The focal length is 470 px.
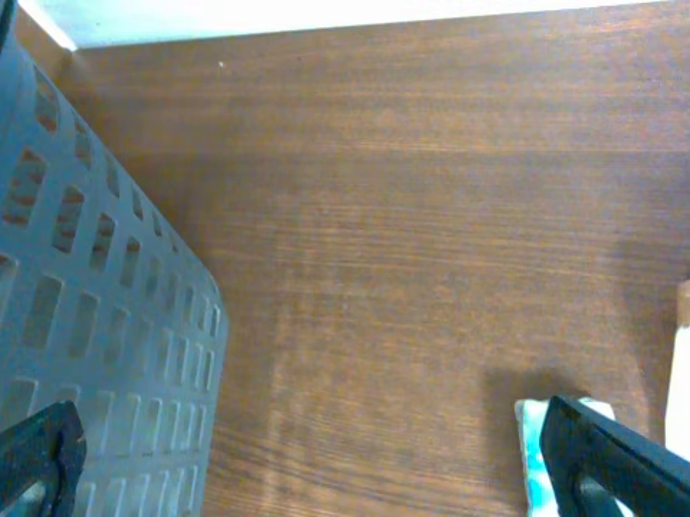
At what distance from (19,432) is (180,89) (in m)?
0.478

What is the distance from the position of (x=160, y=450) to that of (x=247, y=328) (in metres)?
0.137

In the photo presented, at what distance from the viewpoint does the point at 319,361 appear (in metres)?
0.352

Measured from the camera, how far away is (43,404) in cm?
15.4

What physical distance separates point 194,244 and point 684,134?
400mm

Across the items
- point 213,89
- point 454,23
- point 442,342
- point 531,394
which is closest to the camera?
point 531,394

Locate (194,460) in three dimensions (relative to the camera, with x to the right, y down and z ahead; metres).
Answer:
(-0.102, 0.136, 0.308)

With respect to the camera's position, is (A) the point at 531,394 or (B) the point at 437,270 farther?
(B) the point at 437,270

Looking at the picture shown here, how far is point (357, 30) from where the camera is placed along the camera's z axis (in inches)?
18.30

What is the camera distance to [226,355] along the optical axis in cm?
36.8

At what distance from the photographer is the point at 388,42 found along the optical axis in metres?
0.451

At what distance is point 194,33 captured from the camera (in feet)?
1.666

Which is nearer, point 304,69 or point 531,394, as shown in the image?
point 531,394

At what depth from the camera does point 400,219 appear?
382mm

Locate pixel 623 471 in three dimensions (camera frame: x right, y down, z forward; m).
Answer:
(0.043, 0.033, 0.074)

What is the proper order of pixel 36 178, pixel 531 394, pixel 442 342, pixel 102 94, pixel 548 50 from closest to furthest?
pixel 36 178, pixel 531 394, pixel 442 342, pixel 548 50, pixel 102 94

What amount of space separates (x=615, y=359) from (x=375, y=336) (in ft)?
0.522

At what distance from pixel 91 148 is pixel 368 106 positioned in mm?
291

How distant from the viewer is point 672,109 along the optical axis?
0.371 meters

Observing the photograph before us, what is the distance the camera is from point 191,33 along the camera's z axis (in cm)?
50.8

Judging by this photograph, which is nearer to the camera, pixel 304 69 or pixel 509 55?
pixel 509 55

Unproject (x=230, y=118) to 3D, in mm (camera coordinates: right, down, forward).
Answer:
(-114, -139, 458)
